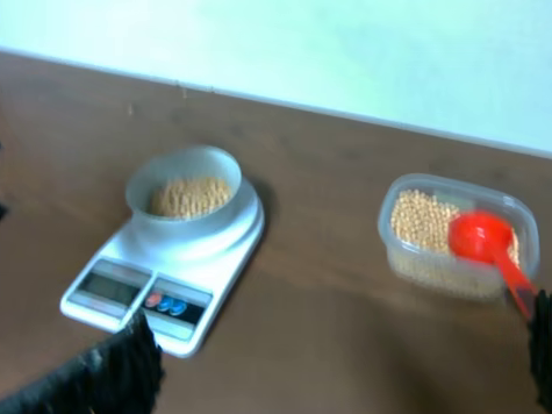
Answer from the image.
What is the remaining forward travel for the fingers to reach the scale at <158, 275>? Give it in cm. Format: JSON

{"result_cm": 25}

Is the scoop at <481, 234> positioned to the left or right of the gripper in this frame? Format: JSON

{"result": "right"}

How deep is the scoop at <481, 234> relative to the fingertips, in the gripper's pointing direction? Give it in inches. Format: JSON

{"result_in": 11}

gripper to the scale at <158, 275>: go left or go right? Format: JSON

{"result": "left"}

